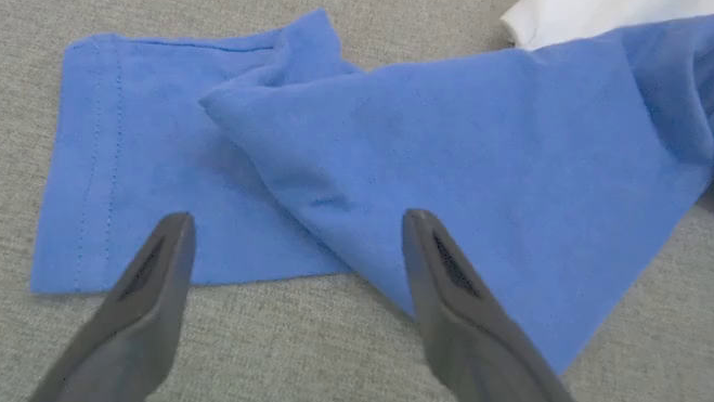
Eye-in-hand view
> How broad is the cuff at x=85, y=156 (cm)? No need to be exact.
2cm
> Determine the distance from the cuff at x=85, y=156 to the blue sleeve at x=456, y=134. In cm, please. No need to be exact.
12cm
> Camera distance of the blue sleeve at x=456, y=134 (cm)? No need to be exact.
17cm
